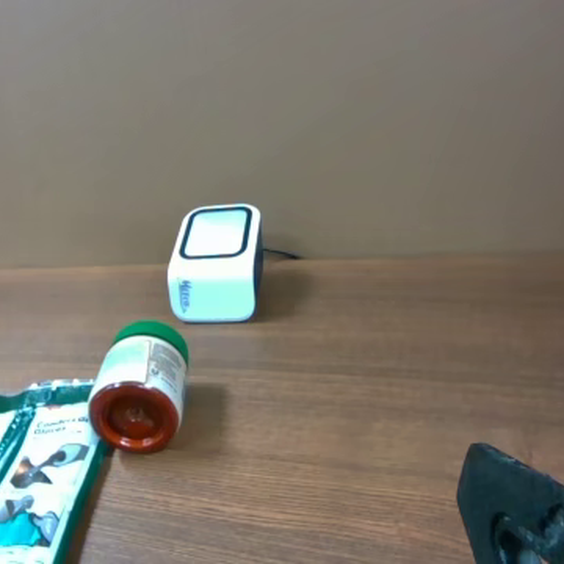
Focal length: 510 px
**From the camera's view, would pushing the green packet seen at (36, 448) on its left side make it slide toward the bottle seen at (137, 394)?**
Yes

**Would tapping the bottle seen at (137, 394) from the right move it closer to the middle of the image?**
No

